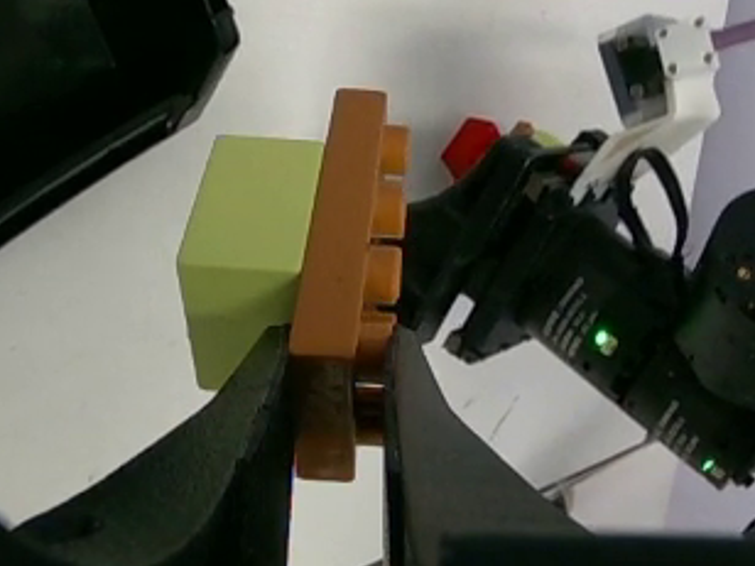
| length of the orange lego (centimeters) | 6.6 |
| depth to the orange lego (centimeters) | 14.3 |
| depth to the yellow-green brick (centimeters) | 14.2 |
